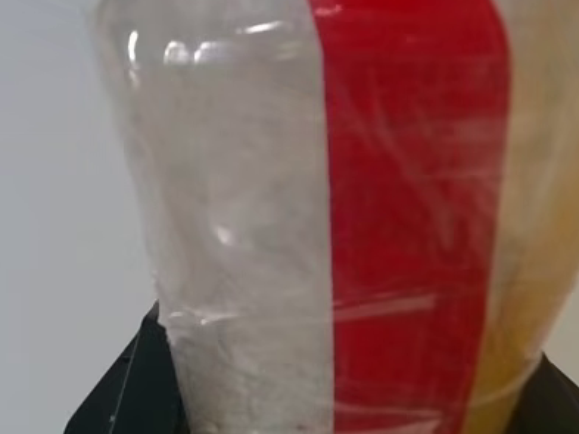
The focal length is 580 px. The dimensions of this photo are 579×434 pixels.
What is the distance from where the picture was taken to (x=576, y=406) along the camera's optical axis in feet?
0.224

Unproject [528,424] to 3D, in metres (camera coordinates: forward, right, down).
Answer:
(0.066, 0.027, 0.024)

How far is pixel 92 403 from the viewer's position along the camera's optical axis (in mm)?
67

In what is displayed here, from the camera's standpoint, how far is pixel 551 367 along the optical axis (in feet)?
0.238

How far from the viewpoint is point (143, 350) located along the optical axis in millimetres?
72

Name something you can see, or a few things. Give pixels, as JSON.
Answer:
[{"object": "bottle", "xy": [383, 217]}]

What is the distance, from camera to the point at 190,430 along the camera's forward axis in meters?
0.068

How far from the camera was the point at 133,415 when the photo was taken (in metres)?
0.064

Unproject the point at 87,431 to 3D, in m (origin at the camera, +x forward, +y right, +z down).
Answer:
(0.063, -0.023, 0.024)

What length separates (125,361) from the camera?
7.1 cm

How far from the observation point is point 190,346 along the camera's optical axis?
2.58 inches
